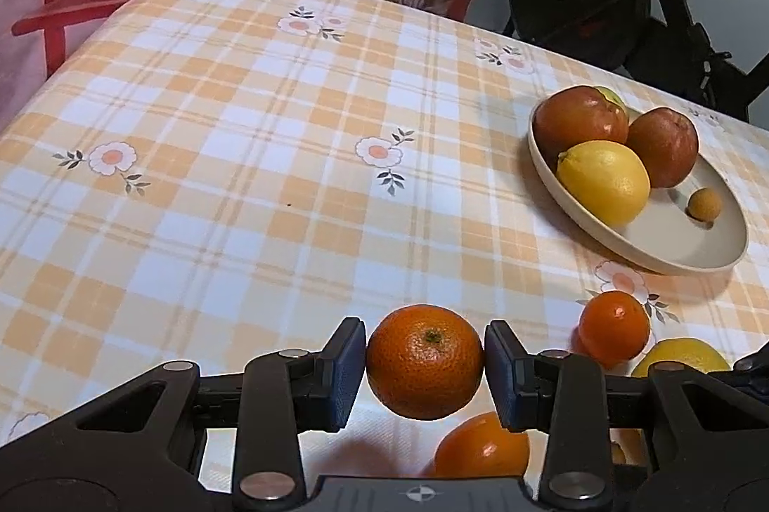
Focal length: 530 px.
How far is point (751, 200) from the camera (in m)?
0.453
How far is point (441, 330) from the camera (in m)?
0.144
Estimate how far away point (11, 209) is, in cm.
22.0
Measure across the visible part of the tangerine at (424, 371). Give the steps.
Real size ≈ 3.4 cm
Edges: (424, 305), (424, 421)
Size in pixels = 421 - 305 = 116 px
